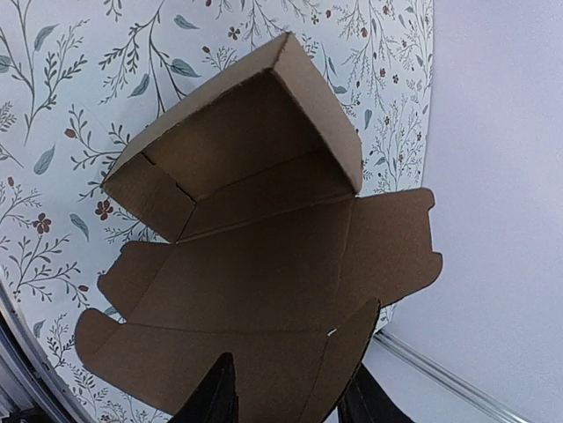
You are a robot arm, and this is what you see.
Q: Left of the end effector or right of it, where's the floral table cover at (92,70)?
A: Left
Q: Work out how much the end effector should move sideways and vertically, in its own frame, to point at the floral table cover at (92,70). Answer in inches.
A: 6.4 in to the left, then 4.4 in up
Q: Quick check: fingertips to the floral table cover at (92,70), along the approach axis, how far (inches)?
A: Roughly 6.7 in
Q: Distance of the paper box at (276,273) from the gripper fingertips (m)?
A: Roughly 0.072 m
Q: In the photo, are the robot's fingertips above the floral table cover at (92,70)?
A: No
